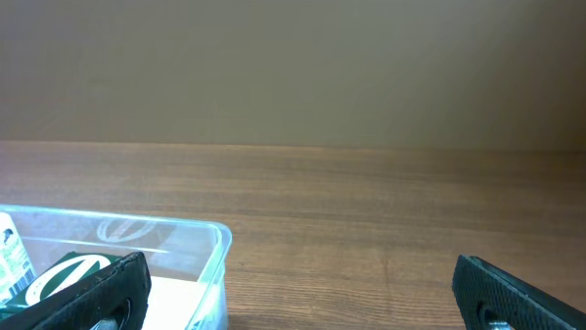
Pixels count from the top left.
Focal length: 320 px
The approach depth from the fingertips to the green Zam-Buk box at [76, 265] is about 0.13m.
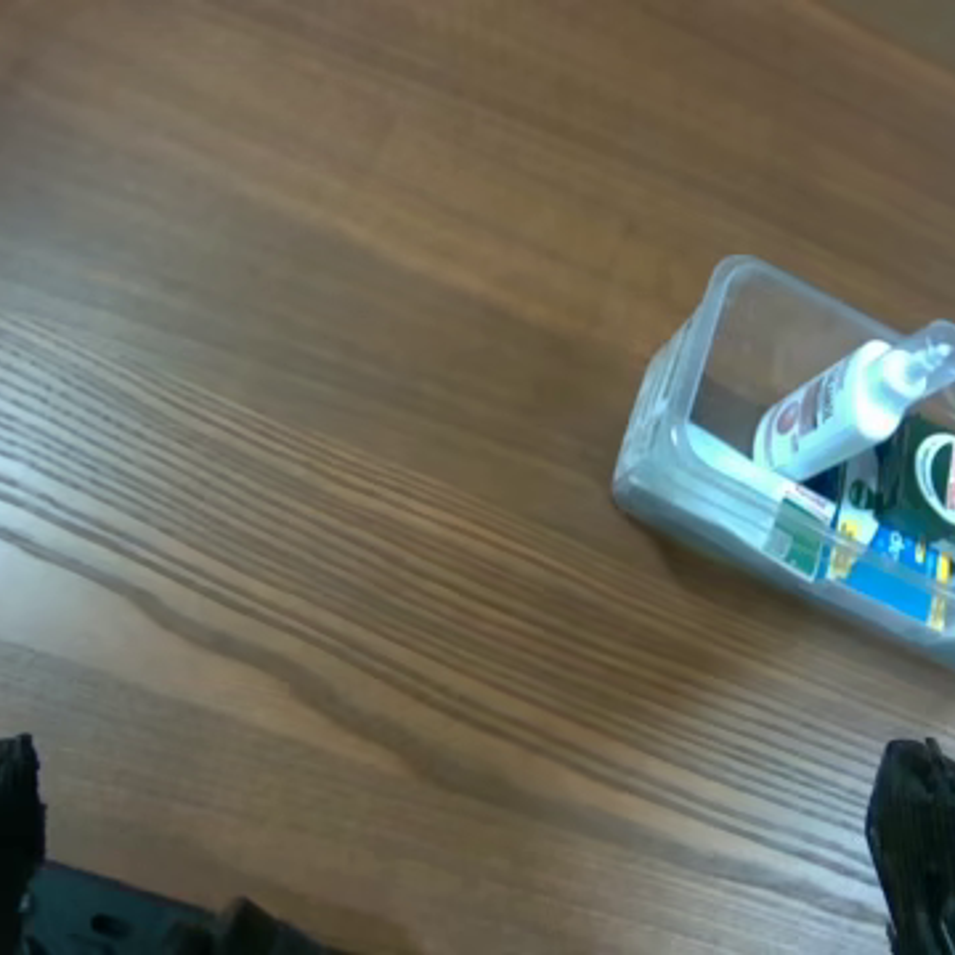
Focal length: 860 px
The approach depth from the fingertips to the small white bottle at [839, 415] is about 0.34m.
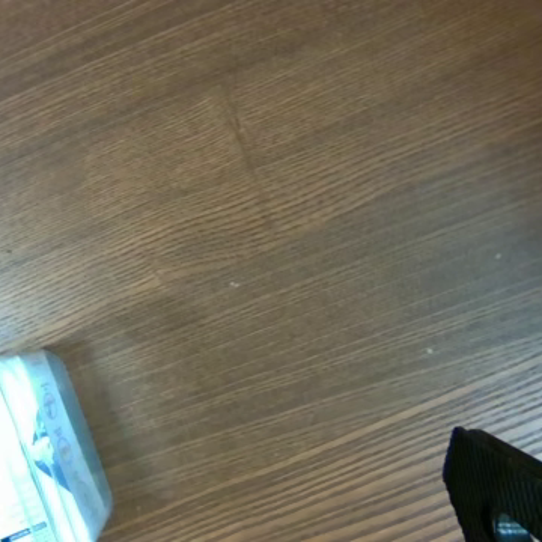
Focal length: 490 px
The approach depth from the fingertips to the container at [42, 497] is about 0.11m.
